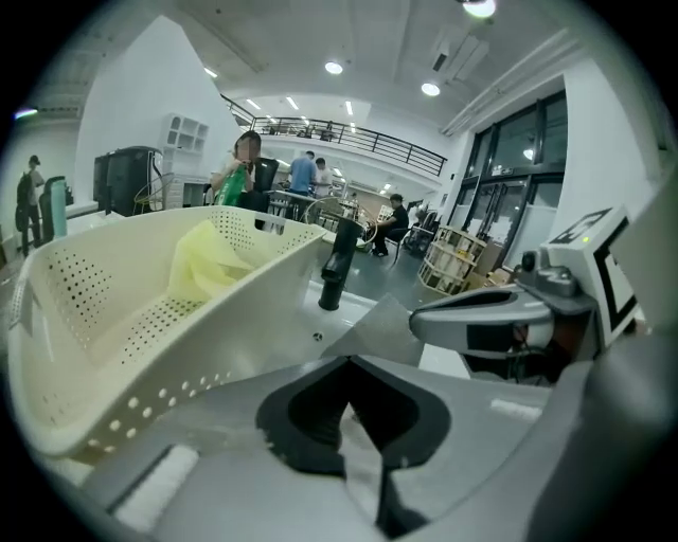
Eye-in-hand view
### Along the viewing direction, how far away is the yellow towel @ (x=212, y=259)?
0.237 meters.

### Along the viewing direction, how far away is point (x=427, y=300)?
1.763 meters.

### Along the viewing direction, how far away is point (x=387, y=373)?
0.077 meters.

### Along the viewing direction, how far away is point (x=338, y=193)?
5.428 meters.

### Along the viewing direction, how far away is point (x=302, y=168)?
2.614 meters.

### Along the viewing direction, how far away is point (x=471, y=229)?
3.150 meters.

